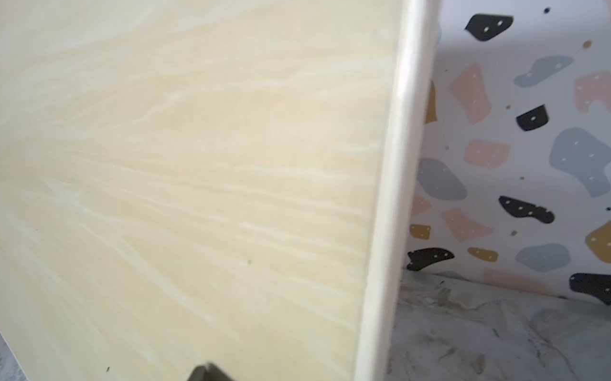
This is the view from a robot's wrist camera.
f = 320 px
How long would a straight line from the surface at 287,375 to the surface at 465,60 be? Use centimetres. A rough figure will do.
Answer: 26
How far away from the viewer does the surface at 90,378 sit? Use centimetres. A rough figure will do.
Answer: 14
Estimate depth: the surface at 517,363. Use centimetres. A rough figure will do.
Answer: 28
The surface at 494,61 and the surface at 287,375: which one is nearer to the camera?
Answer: surface at 287,375
